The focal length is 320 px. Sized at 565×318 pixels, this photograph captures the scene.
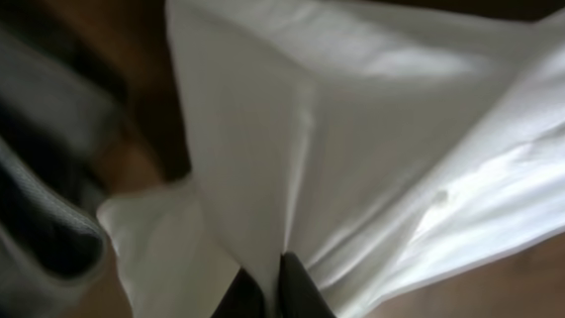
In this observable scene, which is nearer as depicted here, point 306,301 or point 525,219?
point 306,301

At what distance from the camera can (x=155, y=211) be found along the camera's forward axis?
0.209 m

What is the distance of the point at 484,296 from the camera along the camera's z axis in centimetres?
28.6

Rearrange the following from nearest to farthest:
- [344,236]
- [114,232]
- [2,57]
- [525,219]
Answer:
[2,57] < [114,232] < [344,236] < [525,219]

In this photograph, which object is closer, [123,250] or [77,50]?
[77,50]

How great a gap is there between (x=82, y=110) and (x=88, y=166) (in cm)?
4.7

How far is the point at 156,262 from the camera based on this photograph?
0.714 feet

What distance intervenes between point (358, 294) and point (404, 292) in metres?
0.044

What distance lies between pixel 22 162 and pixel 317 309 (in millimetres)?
151

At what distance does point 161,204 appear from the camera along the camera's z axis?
208 millimetres

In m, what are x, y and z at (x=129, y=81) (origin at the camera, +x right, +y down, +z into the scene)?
(-0.097, -0.049, 0.199)

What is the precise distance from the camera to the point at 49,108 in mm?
164

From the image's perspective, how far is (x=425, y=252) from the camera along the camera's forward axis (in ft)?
0.865

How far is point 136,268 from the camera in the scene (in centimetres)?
21.6

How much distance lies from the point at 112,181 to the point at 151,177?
2.6 cm

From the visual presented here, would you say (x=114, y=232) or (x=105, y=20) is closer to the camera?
(x=105, y=20)

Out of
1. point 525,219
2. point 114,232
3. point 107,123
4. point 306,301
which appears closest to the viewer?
point 306,301

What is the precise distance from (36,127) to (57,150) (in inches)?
0.62

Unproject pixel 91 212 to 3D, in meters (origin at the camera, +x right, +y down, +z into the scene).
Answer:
(-0.125, 0.035, 0.206)

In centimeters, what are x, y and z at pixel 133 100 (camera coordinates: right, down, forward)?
(-9.6, -3.7, 20.2)

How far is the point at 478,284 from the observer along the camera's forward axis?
0.282m

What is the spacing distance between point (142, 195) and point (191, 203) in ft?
0.115

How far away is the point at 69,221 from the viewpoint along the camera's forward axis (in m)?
0.151
